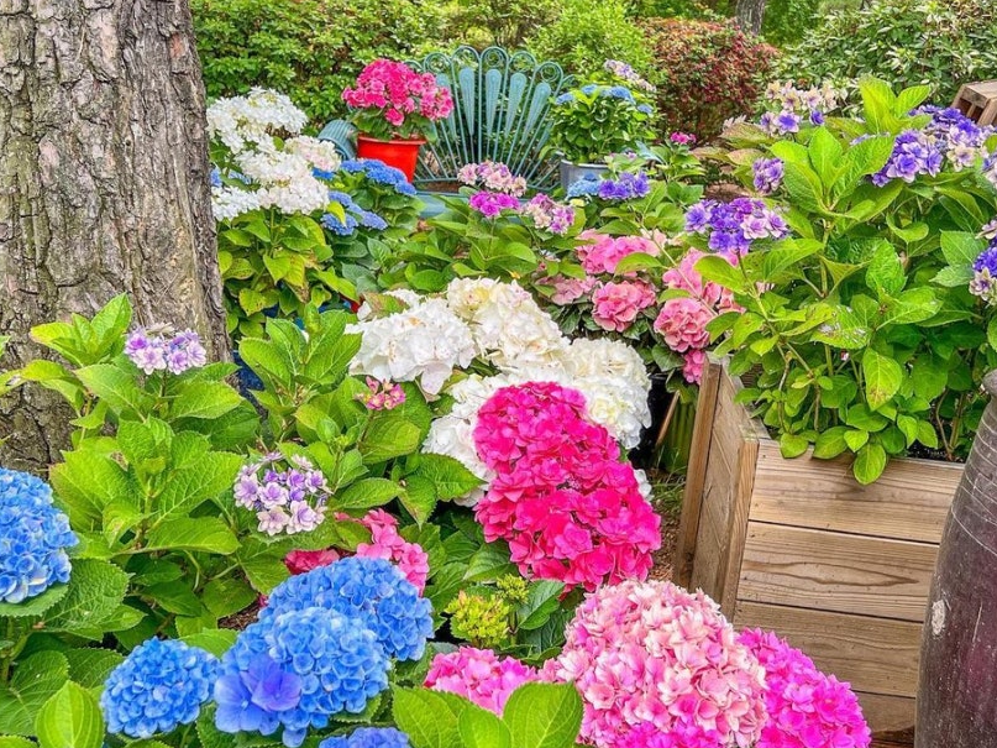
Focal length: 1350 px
Where along the depth axis is the pink hydrangea bloom at [660, 664], counting from the camera?
a: 0.80m
b: 1.26m
b: 1.26m

Please estimate how far the wooden plank at [851, 501] lies from the pink hydrangea bloom at [660, 664].
a: 4.49m
b: 1.22m
c: 0.64m
d: 2.34m
c: 0.64m

What's the depth to the wooden plank at [851, 501]?
a: 1.82m
b: 2.89m
a: 1.82m

I need to know: is pixel [263, 239] nearer the camera than pixel [344, 399] is?
a: Yes
b: No
b: No

what is distance of the wooden crate to the camera
a: 0.38m
b: 0.64m
c: 1.83m
d: 1.09m
c: 1.83m

Could you work out the distance between pixel [164, 302] and the wooden crate at [813, 549]?
a: 0.95m
b: 0.63m
a: 0.95m

Work out how far pixel [164, 302] is from the camera's viewpoint.
a: 1.84m
b: 0.73m
c: 1.16m
a: 1.84m

